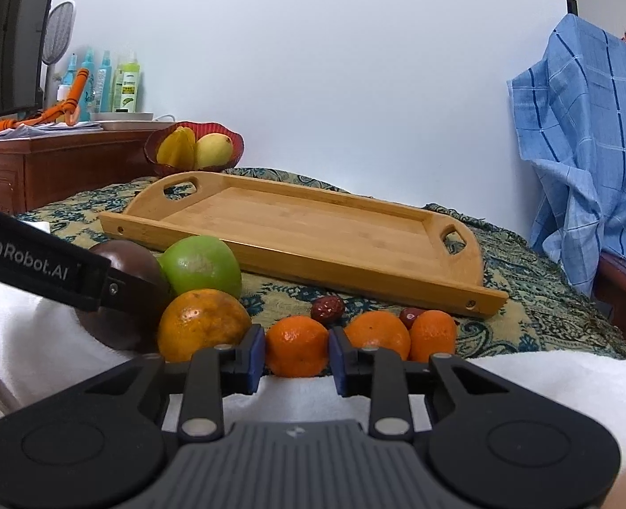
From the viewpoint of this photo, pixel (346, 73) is 74.4 cm away.
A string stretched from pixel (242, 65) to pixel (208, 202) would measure 58.0 cm.
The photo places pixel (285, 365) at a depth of 14.7 cm.
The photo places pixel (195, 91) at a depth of 83.0 cm.
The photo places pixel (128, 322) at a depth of 15.4 cm.
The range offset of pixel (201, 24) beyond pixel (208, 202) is 33.8 cm.
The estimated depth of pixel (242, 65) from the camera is 78.3 cm.
